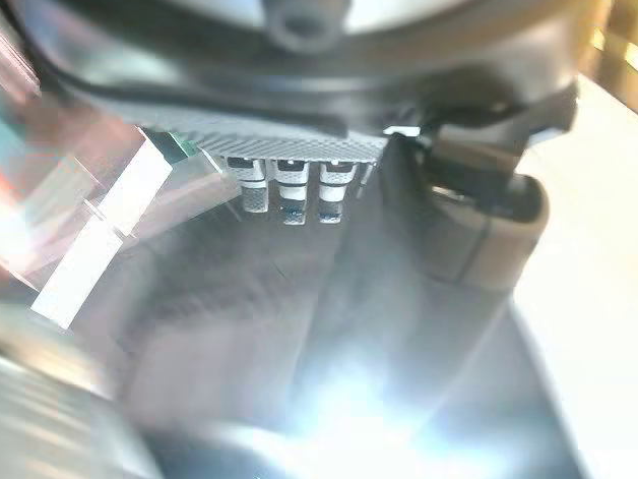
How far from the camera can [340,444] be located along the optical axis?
77mm

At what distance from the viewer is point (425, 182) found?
0.171 feet

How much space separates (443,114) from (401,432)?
0.236 ft

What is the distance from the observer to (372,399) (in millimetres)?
72

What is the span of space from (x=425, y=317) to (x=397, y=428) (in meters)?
0.03

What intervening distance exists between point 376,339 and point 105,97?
0.07 metres

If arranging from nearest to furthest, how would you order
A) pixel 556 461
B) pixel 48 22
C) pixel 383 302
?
pixel 48 22 < pixel 383 302 < pixel 556 461

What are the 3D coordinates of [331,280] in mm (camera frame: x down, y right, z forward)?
(9, 3, 69)

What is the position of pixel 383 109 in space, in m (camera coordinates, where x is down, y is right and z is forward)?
(-0.021, 0.011, 0.051)

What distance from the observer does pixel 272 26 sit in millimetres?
42

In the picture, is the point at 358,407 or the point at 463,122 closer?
the point at 463,122

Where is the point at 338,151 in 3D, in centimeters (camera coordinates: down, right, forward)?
(-2.0, 0.4, 7.0)

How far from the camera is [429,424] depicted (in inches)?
9.99

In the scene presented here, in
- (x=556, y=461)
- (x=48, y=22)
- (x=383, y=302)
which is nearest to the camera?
(x=48, y=22)

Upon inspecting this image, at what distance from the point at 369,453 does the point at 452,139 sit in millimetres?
76

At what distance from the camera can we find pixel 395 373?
6.8cm

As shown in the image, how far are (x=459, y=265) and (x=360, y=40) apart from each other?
3.8 centimetres

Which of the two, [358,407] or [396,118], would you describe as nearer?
[396,118]

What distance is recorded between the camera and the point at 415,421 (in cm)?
7.2

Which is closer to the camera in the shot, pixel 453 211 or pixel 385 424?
pixel 453 211

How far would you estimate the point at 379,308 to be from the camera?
2.49 inches

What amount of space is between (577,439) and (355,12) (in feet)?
1.07

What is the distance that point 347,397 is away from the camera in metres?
0.07
